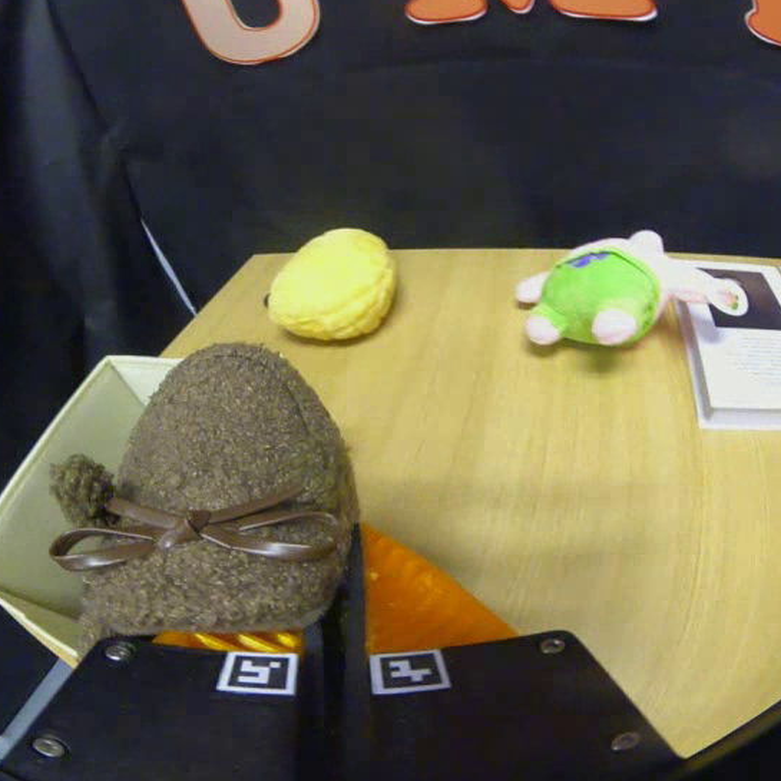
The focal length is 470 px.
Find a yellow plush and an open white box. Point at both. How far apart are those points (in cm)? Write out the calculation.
Yellow plush: at (333, 285), depth ≈ 54.1 cm
Open white box: at (36, 513), depth ≈ 28.6 cm
Offset in the image plane ≈ 32.0 cm
Depth offset = 54.1 - 28.6 = 25.5 cm
Straight-line distance = sqrt(offset in the image plane^2 + depth offset^2) = sqrt(32.0^2 + 25.5^2) = 40.9 cm
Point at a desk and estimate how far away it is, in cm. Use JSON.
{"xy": [625, 513], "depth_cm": 30.8}
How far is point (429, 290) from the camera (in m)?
0.636
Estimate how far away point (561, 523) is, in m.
0.324
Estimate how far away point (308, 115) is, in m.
0.751
